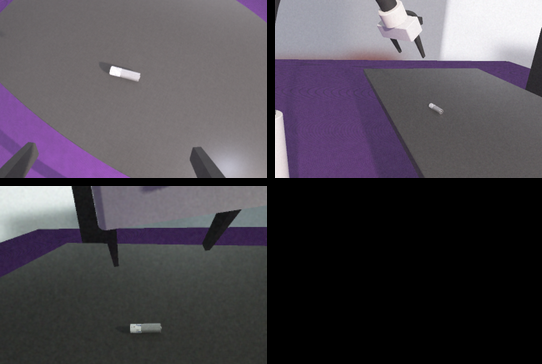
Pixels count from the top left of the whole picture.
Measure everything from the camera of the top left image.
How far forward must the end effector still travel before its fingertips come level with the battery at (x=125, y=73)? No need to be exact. 29 cm forward.
